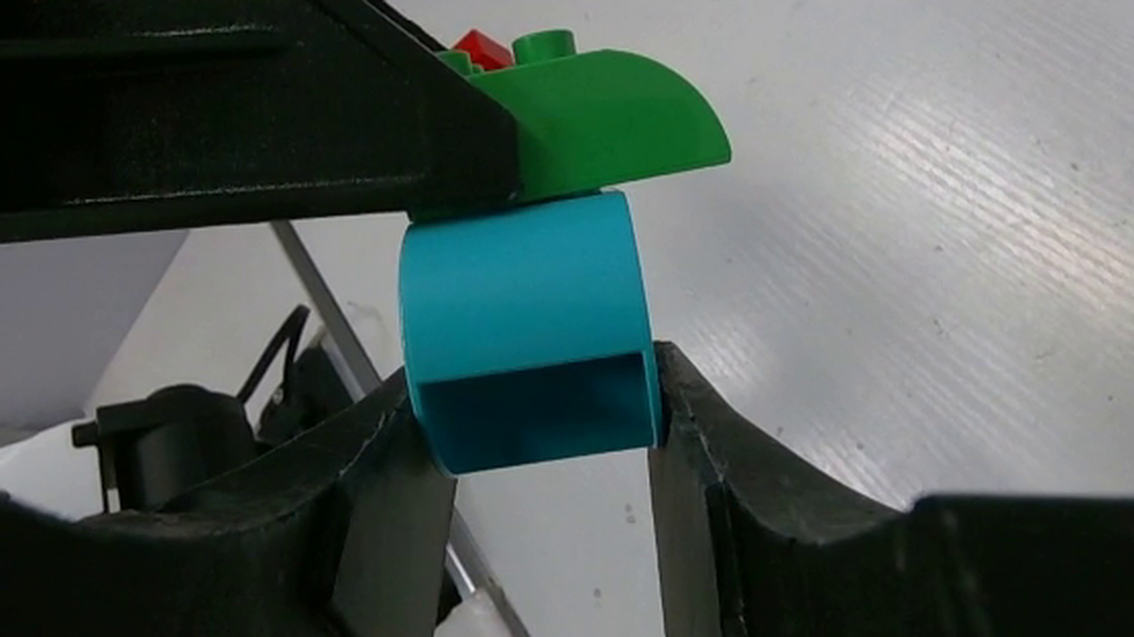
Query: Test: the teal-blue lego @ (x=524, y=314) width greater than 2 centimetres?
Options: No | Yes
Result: Yes
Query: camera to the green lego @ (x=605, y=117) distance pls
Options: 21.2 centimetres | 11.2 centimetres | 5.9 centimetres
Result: 11.2 centimetres
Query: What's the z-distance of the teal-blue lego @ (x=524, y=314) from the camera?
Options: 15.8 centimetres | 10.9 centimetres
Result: 10.9 centimetres
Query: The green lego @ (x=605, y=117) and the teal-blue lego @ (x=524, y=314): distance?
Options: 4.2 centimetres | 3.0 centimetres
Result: 3.0 centimetres
